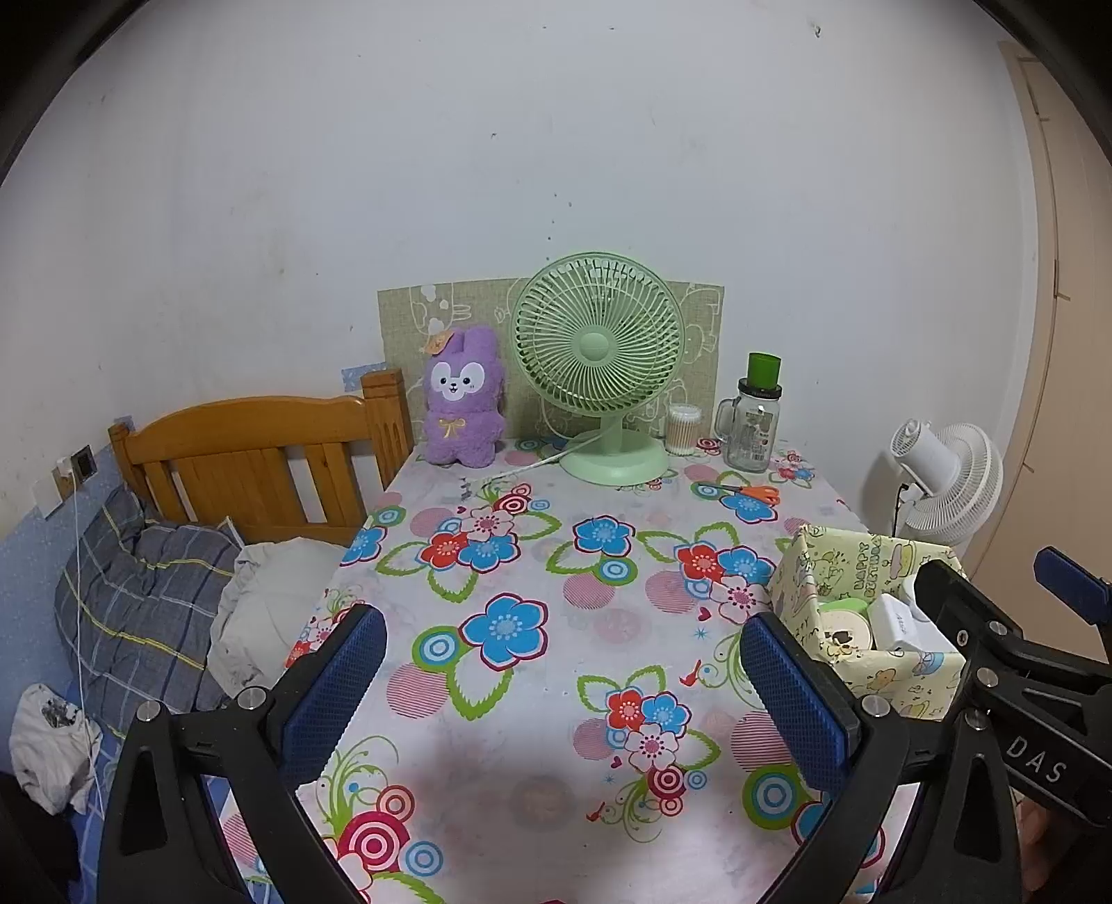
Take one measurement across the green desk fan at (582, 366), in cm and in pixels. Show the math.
Physical size ≈ 19.9 cm
Edge pixels: (516, 357), (671, 378)
Size in pixels = √((671 − 516)² + (378 − 357)²) = 156 px
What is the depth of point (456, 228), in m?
0.591
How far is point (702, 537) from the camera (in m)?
0.506
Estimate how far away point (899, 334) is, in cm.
65.8
